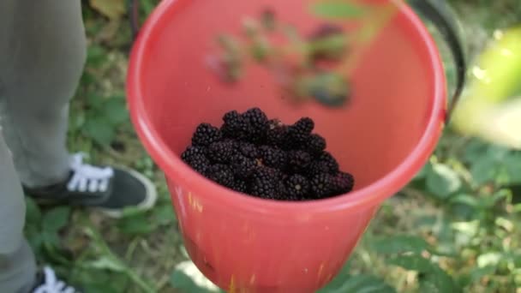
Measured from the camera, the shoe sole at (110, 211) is 1.55 m away.
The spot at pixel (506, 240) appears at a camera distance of 1.57 m.
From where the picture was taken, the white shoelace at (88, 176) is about 1.54 m away.
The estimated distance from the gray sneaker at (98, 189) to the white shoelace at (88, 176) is 0.03 m.
